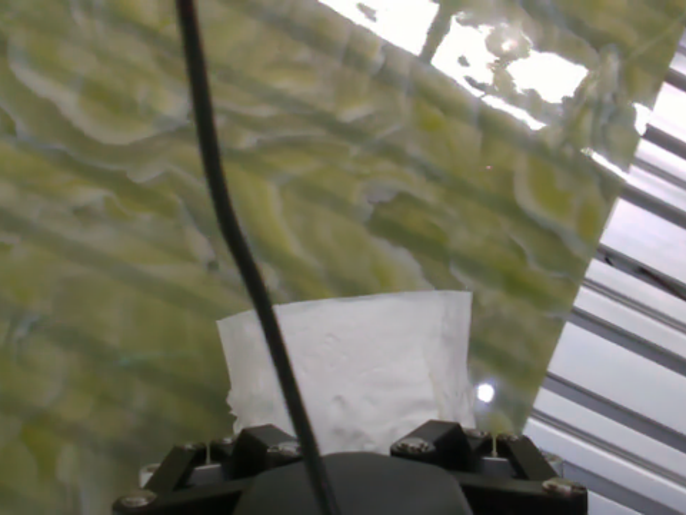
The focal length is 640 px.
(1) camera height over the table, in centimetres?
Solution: about 34.2 centimetres
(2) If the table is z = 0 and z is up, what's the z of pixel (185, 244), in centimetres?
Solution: about 0.0 centimetres
